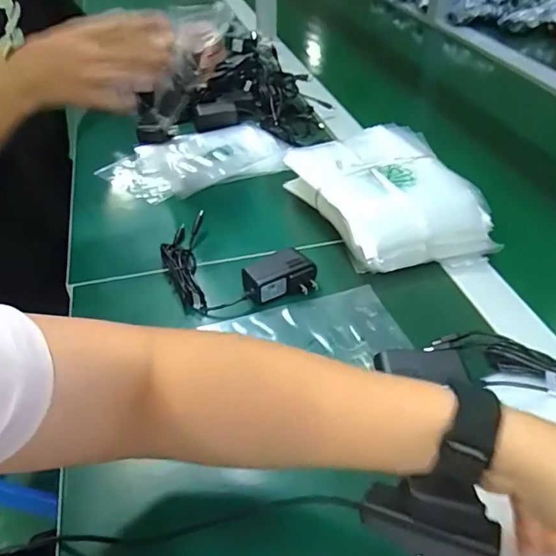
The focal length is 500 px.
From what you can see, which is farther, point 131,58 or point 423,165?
point 423,165

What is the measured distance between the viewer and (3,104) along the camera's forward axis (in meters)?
0.50

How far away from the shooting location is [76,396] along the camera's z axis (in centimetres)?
27.1

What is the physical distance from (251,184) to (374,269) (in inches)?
9.09

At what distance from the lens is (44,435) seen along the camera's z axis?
0.27m

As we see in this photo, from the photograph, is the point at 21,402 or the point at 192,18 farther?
the point at 192,18

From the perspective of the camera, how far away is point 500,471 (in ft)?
0.88

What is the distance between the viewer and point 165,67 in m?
0.54

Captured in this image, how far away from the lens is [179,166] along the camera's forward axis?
2.320 ft

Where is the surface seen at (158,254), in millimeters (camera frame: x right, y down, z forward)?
(-135, -27, 556)

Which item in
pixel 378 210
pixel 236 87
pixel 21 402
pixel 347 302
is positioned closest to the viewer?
pixel 21 402

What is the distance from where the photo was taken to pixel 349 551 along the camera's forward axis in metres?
0.35

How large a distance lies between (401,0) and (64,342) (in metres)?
1.45

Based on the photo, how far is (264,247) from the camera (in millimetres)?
591

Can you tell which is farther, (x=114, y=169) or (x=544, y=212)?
(x=544, y=212)

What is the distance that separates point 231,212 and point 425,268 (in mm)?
249

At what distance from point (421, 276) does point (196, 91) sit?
1.608 feet

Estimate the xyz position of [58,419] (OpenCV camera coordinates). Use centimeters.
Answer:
(-12.0, 7.7, 26.8)

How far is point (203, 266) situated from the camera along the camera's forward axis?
1.852ft

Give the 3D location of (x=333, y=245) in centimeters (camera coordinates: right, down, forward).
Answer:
(6.4, -3.9, 59.1)

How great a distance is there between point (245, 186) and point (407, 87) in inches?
29.54

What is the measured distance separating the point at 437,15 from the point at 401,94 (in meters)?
0.20

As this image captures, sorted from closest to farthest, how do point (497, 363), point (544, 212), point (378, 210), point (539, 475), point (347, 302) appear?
1. point (539, 475)
2. point (497, 363)
3. point (347, 302)
4. point (378, 210)
5. point (544, 212)
